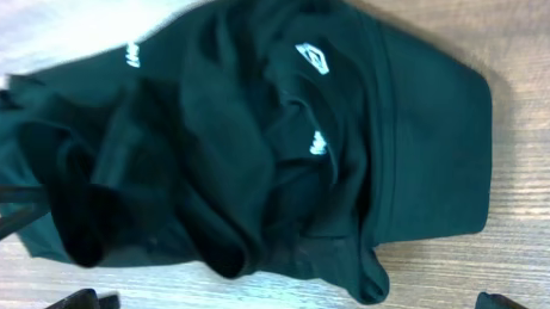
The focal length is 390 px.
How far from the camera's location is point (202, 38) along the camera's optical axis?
228 mm

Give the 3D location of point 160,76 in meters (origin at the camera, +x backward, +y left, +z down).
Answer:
(-0.273, 0.078, -0.053)

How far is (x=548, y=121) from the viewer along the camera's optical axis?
20.7 centimetres

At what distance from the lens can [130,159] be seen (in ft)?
0.807

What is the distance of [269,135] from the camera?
0.737ft

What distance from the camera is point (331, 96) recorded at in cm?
20.3

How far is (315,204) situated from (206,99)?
9.2 centimetres

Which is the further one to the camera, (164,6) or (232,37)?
(164,6)

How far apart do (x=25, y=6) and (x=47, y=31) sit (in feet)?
0.113

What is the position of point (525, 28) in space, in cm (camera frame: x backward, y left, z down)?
(-20.7, -13.9, -7.0)

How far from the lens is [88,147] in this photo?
0.256m

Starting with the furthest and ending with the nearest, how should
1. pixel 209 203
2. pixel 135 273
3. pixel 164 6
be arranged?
pixel 135 273 → pixel 164 6 → pixel 209 203

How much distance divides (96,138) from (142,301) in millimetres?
166

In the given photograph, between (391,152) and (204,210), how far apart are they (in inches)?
5.24

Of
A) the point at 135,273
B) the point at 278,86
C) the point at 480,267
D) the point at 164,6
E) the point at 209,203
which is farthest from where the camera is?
the point at 135,273

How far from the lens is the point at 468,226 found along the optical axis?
0.209 metres

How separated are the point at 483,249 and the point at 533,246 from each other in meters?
0.027

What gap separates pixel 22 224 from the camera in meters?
0.259

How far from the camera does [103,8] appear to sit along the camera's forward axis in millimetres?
329

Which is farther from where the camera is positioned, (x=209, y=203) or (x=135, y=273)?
(x=135, y=273)

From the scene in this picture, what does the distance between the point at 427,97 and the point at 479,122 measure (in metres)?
0.030

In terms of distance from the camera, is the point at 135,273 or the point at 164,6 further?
the point at 135,273

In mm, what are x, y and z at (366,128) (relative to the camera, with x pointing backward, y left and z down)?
(-214, -51, -15)
